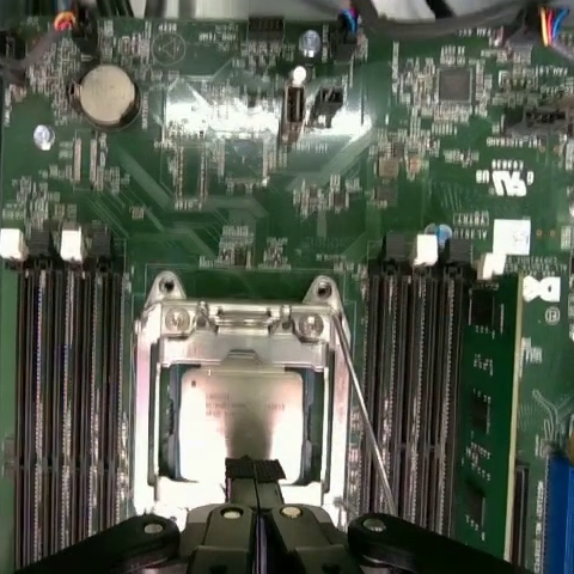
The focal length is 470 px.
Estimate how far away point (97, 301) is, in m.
0.17
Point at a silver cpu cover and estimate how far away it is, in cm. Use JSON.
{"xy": [156, 401], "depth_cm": 17.0}
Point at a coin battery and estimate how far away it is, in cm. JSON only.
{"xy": [108, 97], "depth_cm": 16.4}
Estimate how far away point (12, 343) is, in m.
0.17
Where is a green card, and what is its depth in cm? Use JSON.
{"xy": [488, 396], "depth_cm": 14.7}
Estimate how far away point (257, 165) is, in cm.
16.9
